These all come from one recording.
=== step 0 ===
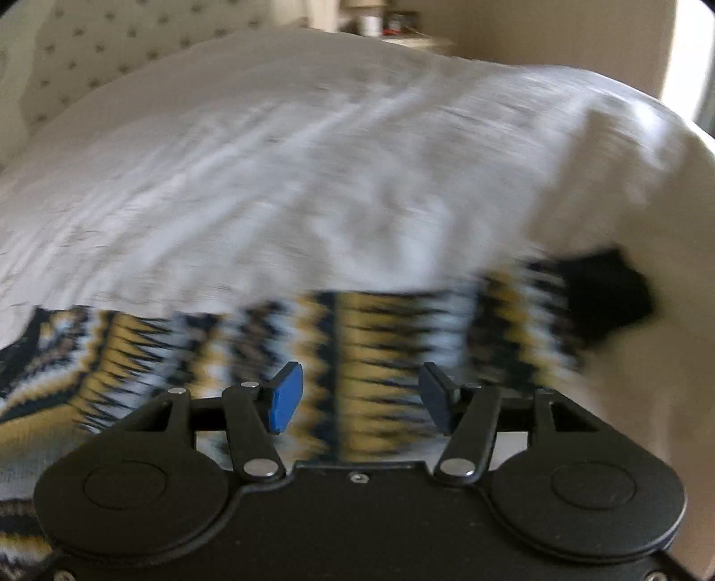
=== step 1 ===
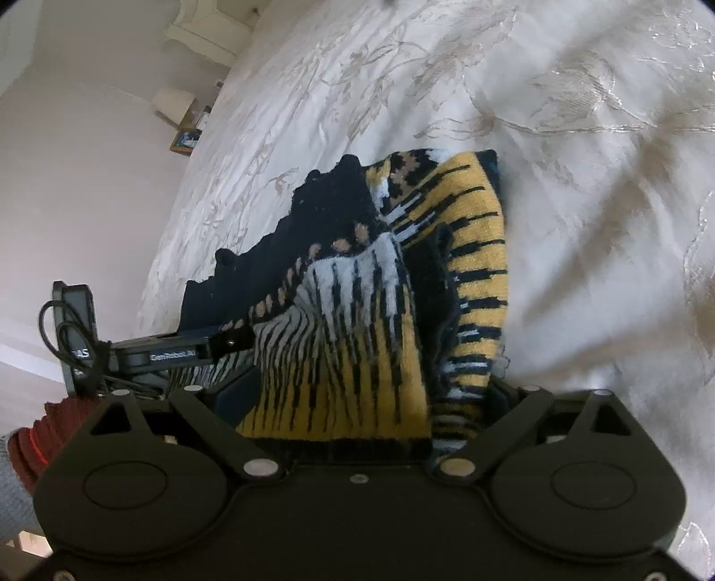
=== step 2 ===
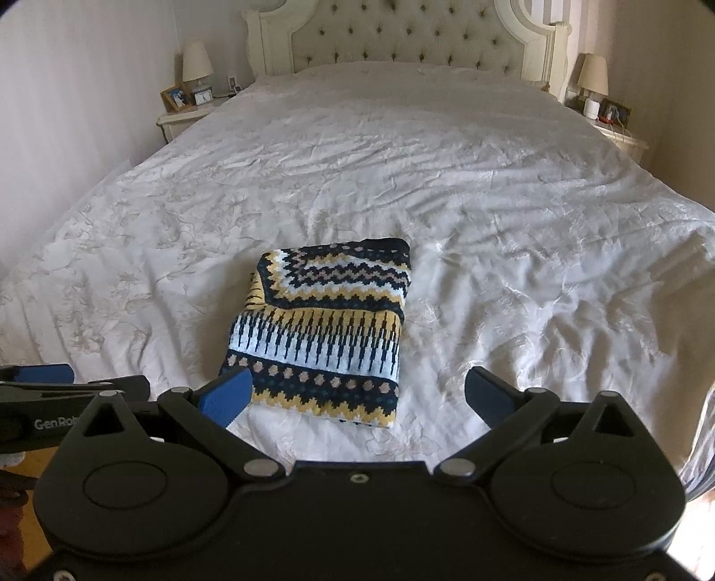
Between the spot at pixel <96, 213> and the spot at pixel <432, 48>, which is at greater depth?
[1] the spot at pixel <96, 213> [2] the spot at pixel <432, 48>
2
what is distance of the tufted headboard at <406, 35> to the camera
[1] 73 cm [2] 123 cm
2
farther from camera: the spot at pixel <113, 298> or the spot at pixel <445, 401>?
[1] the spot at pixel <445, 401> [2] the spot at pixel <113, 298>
2
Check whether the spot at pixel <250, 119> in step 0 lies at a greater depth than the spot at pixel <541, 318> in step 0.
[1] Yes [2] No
1
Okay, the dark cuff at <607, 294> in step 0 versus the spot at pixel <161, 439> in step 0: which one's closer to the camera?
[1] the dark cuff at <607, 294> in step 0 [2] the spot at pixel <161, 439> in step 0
2
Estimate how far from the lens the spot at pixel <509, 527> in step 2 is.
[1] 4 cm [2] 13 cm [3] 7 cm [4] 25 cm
1
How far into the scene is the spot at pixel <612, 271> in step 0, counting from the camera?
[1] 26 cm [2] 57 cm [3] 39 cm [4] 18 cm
4
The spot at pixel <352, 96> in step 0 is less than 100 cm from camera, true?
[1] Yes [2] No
1
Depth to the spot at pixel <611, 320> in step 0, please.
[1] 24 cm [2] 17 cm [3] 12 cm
2
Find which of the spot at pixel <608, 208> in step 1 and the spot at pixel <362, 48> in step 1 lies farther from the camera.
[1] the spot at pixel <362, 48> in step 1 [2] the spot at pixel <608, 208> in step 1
1
